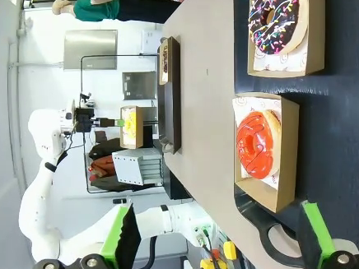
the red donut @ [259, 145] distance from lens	14.9 in
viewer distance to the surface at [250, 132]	15.6 in
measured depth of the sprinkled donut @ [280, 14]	11.8 in
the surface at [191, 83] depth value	32.2 in
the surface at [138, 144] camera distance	38.1 in
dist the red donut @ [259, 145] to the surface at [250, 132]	1.0 in
